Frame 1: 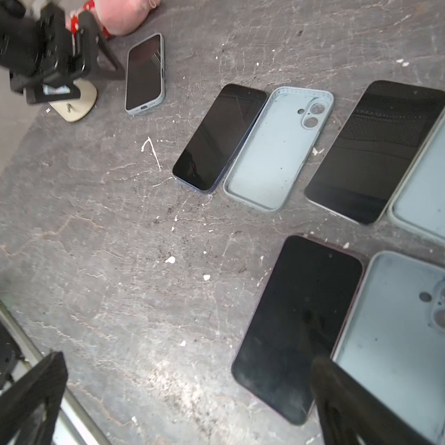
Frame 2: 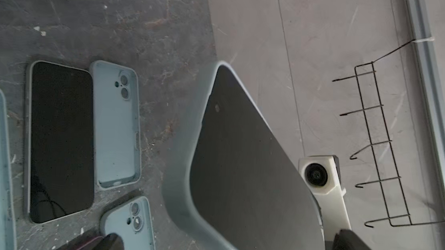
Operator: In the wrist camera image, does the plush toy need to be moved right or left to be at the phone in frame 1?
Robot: right
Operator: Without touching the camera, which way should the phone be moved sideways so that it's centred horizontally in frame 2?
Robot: right
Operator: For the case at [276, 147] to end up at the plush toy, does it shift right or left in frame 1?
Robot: left
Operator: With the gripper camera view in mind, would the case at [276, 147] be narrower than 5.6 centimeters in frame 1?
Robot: no
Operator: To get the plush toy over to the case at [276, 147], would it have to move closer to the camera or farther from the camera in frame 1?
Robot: closer
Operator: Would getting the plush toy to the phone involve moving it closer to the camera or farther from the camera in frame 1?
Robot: closer
